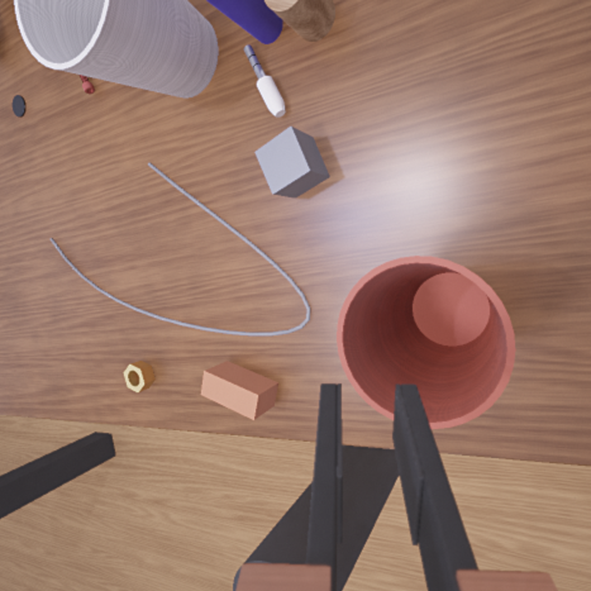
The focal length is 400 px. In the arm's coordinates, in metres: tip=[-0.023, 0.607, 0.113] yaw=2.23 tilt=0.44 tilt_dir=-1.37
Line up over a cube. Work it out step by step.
Cube: pixel (291, 163)
Spot straight below the gripper: (442, 323)
Error right in the picture ~ -0.098 m
Error up in the picture ~ 0.106 m
Picture right, in the arm's axes = (cos(yaw), sin(yaw)) = (cos(2.23), sin(2.23)) = (-0.612, 0.790)
Picture up, in the arm's axes = (-sin(yaw), cos(yaw)) = (-0.790, -0.612)
Move = error right * picture right + error up * picture up = -0.098 * (-0.612, 0.790) + 0.106 * (-0.790, -0.612) = (-0.024, -0.142) m
Target = tip + move = (-0.023, 0.607) + (-0.024, -0.142) = (-0.047, 0.465) m
Distance to move = sqrt((-0.024)**2 + (-0.142)**2) = 0.144 m
Lined up already (within 0.02 m)? 0.144 >= 0.02, so no
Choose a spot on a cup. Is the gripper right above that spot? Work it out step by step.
Cup: pixel (427, 338)
Spot straight below the gripper: (442, 323)
Error right in the picture ~ -0.010 m
Error up in the picture ~ -0.011 m
Picture right, in the arm's axes = (cos(yaw), sin(yaw)) = (cos(2.23), sin(2.23)) = (-0.612, 0.790)
Picture up, in the arm's axes = (-sin(yaw), cos(yaw)) = (-0.790, -0.612)
Move = error right * picture right + error up * picture up = -0.010 * (-0.612, 0.790) + (-0.011) * (-0.790, -0.612) = (0.015, -0.001) m
Target = tip + move = (-0.023, 0.607) + (0.015, -0.001) = (-0.008, 0.606) m
Distance to move = sqrt(0.015**2 + (-0.001)**2) = 0.015 m
Lined up (within 0.02 m)? 0.015 < 0.02, so yes
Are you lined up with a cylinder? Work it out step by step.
Cylinder: pixel (305, 17)
Spot straight below the gripper: (442, 323)
Error right in the picture ~ -0.088 m
Error up in the picture ~ 0.195 m
Picture right, in the arm's axes = (cos(yaw), sin(yaw)) = (cos(2.23), sin(2.23)) = (-0.612, 0.790)
Picture up, in the arm's axes = (-sin(yaw), cos(yaw)) = (-0.790, -0.612)
Move = error right * picture right + error up * picture up = -0.088 * (-0.612, 0.790) + 0.195 * (-0.790, -0.612) = (-0.100, -0.189) m
Target = tip + move = (-0.023, 0.607) + (-0.100, -0.189) = (-0.123, 0.418) m
Distance to move = sqrt((-0.100)**2 + (-0.189)**2) = 0.214 m
Lined up (within 0.02 m)? 0.214 >= 0.02, so no
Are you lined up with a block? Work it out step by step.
Block: pixel (239, 389)
Spot straight below the gripper: (442, 323)
Error right in the picture ~ -0.150 m
Error up in the picture ~ -0.062 m
Picture right, in the arm's axes = (cos(yaw), sin(yaw)) = (cos(2.23), sin(2.23)) = (-0.612, 0.790)
Picture up, in the arm's axes = (-sin(yaw), cos(yaw)) = (-0.790, -0.612)
Move = error right * picture right + error up * picture up = -0.150 * (-0.612, 0.790) + (-0.062) * (-0.790, -0.612) = (0.141, -0.081) m
Target = tip + move = (-0.023, 0.607) + (0.141, -0.081) = (0.118, 0.526) m
Distance to move = sqrt(0.141**2 + (-0.081)**2) = 0.163 m
Lined up (within 0.02 m)? 0.163 >= 0.02, so no
